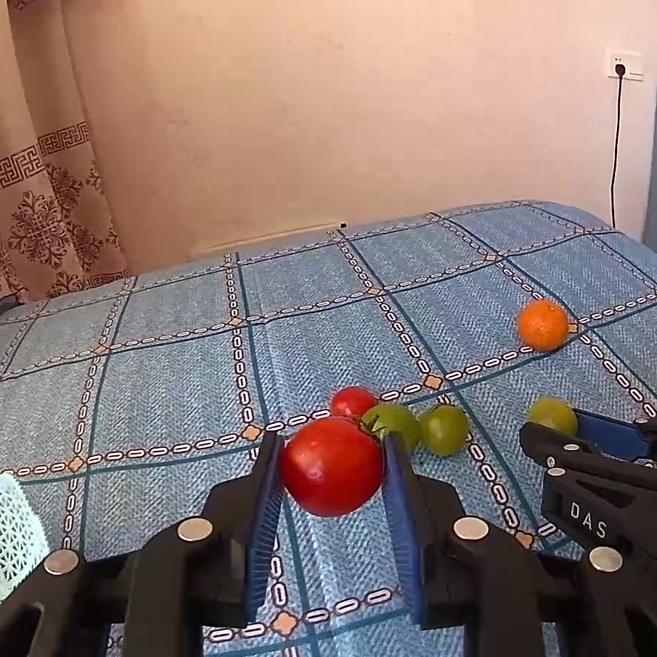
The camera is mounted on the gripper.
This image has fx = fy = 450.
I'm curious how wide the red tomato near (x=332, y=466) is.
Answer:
26 mm
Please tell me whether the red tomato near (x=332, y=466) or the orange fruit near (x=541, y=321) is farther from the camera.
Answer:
the orange fruit
